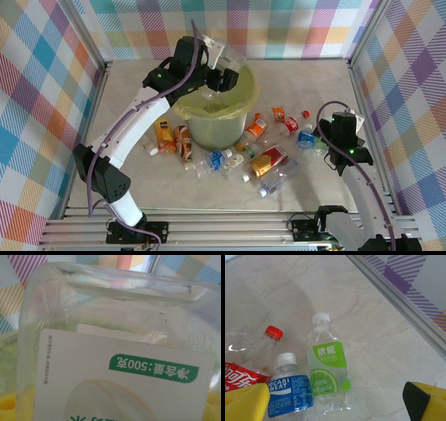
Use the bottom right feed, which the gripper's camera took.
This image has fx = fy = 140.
> Would the jaws have to travel up or down in the wrist-cam image to be aimed directly at the blue-label bottle at column 288, row 393?
down
> Please estimate how far the lime-label bottle at column 328, row 369 lies ahead of the gripper tips along its pointing axis. In cm, please.
8.5 centimeters
> need to line the fingers up with the blue-label bottle at column 288, row 393, which way, left or right?
left
> how far is the blue-label bottle at column 288, row 393 in front of gripper along the direction its pointing
In cm, please.
6.2 centimeters
> Sideways distance, fingertips to the lime-label bottle at column 328, row 369? In cm, please.
0.9 centimeters left
